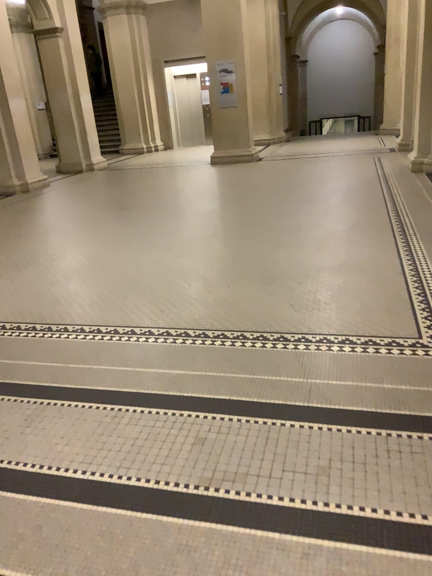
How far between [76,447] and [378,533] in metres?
1.27

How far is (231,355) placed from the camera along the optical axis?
9.00 feet

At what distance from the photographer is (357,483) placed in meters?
1.77

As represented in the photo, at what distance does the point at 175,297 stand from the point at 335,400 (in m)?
1.68

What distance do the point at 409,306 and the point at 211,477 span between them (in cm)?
187

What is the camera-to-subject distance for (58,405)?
96.3 inches

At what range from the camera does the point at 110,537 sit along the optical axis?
64.6 inches

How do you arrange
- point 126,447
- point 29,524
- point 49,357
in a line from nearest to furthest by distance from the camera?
1. point 29,524
2. point 126,447
3. point 49,357

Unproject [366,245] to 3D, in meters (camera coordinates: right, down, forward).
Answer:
(1.38, -0.33, 4.33)

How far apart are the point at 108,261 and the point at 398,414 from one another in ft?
10.4

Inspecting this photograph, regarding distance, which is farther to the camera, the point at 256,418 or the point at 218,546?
the point at 256,418

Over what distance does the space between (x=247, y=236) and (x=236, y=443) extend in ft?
10.3

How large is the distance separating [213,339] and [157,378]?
0.49 metres

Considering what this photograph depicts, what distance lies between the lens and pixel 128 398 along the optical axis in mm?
2438

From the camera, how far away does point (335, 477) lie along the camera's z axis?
1812 mm

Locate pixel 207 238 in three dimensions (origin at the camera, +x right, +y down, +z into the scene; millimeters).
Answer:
(-84, -451, 4992)

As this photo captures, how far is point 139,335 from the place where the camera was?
309 centimetres

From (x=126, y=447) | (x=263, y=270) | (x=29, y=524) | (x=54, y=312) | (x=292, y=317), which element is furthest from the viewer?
(x=263, y=270)

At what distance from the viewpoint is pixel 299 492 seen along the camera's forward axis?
1755mm

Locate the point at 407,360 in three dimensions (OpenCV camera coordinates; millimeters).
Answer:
(1005, 409, 2496)

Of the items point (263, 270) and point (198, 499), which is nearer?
point (198, 499)

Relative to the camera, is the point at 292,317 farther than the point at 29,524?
Yes

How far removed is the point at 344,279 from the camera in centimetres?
363
